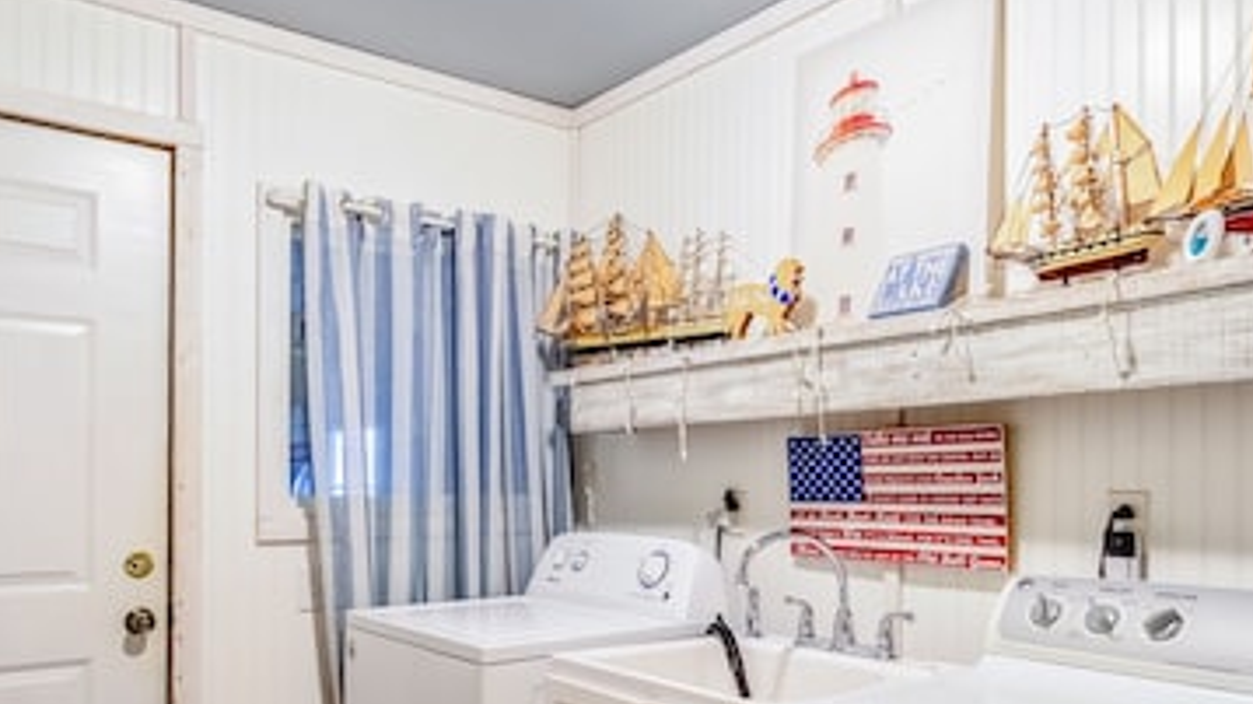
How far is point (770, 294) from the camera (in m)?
2.338
